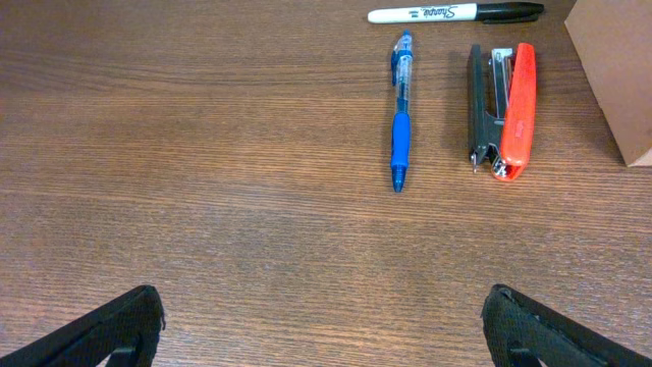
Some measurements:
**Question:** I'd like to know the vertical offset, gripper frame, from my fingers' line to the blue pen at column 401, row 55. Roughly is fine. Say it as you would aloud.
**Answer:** up five centimetres

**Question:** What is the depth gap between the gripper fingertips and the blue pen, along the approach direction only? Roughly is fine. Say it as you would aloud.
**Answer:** twenty centimetres

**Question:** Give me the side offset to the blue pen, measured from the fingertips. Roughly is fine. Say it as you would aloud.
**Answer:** right six centimetres

